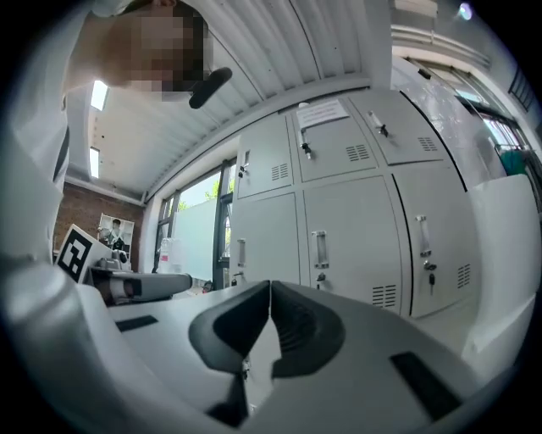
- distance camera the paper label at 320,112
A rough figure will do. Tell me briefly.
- Around 0.5 metres.
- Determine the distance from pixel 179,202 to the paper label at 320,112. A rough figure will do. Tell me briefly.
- approx 3.1 metres
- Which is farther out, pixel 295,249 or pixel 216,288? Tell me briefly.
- The more distant is pixel 216,288.
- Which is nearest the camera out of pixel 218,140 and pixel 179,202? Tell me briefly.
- That would be pixel 218,140.
